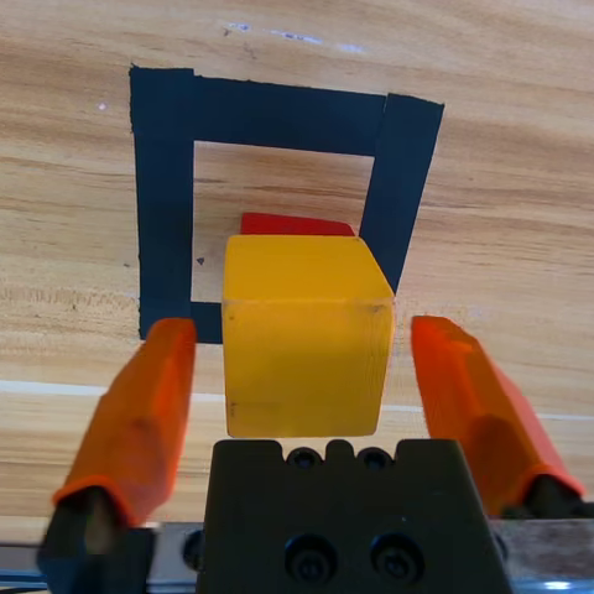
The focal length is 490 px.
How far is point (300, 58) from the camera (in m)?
0.152
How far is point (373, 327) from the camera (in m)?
0.111
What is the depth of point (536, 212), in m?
0.180
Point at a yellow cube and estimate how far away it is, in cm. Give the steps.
Pixel: (308, 335)
Edges: (222, 326), (392, 326)
Apparent span = 392 - 222 = 170 px
Actual span ≈ 3.9 cm
Distance from the camera = focal length × actual span / apparent span = 490 × 3.9 / 170 = 11.2 cm
